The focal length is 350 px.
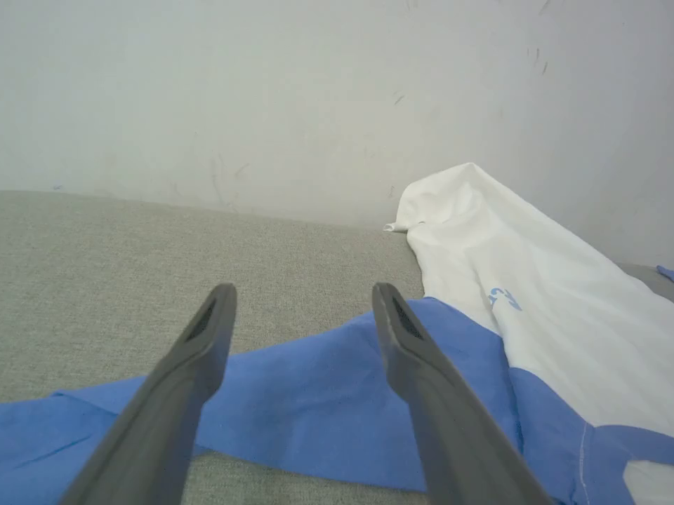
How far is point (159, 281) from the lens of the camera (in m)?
0.24

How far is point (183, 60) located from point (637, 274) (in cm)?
62.0

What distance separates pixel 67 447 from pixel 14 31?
486mm

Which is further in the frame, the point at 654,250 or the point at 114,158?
the point at 654,250

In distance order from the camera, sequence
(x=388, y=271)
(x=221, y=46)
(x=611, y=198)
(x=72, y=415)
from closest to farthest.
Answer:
1. (x=72, y=415)
2. (x=388, y=271)
3. (x=221, y=46)
4. (x=611, y=198)

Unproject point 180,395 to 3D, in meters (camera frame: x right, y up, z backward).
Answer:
(-0.032, -0.029, -0.068)

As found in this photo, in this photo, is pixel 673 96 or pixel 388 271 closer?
pixel 388 271

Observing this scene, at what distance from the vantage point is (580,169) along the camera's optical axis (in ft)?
1.79

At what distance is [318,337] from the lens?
0.18 meters

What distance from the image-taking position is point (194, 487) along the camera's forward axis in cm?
14.1

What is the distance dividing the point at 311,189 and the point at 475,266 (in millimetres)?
279

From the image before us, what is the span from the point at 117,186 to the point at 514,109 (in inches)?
22.60

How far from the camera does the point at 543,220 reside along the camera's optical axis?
1.249 ft

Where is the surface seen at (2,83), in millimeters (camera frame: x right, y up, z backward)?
(-420, 213, -387)

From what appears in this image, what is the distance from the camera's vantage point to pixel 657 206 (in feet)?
1.98

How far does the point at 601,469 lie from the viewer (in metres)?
0.16

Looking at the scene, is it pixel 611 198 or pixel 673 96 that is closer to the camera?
pixel 673 96

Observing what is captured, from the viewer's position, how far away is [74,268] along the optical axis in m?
0.24

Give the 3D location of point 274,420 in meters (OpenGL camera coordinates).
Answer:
(-0.029, -0.077, -0.159)

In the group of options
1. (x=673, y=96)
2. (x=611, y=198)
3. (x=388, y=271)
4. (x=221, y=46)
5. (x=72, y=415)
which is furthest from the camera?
(x=611, y=198)

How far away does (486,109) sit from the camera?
0.47 m

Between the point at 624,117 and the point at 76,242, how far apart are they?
691 mm

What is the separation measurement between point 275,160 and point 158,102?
0.550 feet
